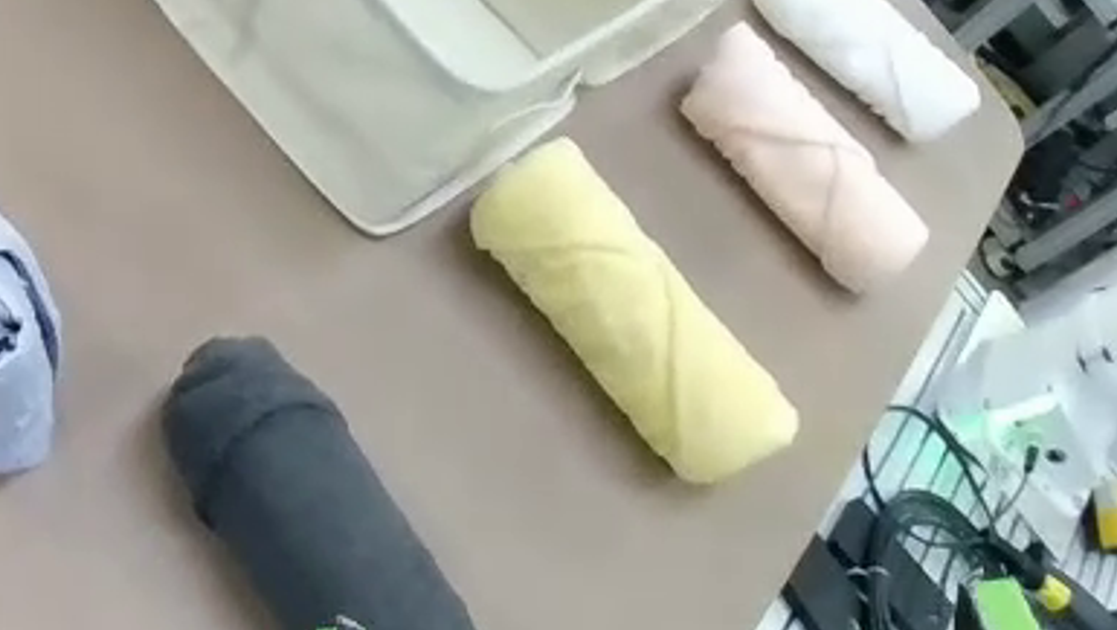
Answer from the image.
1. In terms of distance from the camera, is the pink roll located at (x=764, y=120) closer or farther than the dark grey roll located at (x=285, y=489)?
farther
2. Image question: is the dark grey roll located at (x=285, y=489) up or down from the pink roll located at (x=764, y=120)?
down
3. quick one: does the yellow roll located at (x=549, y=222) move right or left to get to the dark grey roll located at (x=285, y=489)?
left
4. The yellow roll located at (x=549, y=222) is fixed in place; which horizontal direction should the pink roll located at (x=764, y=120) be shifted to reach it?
left
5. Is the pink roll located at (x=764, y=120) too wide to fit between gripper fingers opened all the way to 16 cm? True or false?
False
